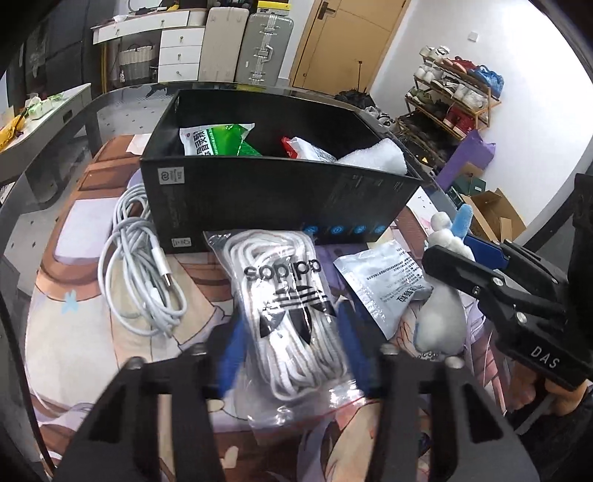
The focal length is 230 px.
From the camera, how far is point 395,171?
147 mm

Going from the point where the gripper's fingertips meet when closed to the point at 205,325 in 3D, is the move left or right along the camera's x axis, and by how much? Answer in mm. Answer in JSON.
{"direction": "left", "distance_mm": 52}

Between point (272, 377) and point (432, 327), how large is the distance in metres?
0.090

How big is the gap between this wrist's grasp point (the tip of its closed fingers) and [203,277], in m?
0.061

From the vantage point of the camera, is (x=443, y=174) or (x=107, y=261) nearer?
(x=107, y=261)

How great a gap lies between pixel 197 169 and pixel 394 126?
2064 mm

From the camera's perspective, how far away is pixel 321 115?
7.87 inches

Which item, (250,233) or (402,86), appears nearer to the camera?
(250,233)

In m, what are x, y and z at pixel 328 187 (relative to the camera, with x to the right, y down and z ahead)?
(0.019, -0.034, 0.128)

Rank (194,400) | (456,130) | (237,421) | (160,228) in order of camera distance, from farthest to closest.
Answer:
(456,130) > (160,228) > (237,421) > (194,400)

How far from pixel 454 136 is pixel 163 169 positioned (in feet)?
5.328

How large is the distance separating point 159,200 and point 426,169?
1.087 m

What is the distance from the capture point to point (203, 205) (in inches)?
4.49

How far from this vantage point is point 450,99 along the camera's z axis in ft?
3.361

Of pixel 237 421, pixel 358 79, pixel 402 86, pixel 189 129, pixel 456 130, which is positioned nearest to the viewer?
pixel 237 421

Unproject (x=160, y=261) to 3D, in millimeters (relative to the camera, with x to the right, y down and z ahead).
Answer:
(-74, 8, 110)

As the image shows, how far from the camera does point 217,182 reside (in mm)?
104

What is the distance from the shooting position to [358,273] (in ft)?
0.536

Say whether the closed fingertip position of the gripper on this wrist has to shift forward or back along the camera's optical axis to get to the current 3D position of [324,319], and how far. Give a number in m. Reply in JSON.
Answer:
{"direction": "back", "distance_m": 0.024}

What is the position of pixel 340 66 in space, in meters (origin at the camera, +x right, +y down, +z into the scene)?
(0.472, -1.902, 1.827)

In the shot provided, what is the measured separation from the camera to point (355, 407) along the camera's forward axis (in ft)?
0.361

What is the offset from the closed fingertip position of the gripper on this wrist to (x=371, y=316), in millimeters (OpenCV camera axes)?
(55, 15, 21)

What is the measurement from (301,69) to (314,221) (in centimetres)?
245.2

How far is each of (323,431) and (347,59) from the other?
2.704 metres

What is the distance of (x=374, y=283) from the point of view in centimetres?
16.2

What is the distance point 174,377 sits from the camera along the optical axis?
0.055 metres
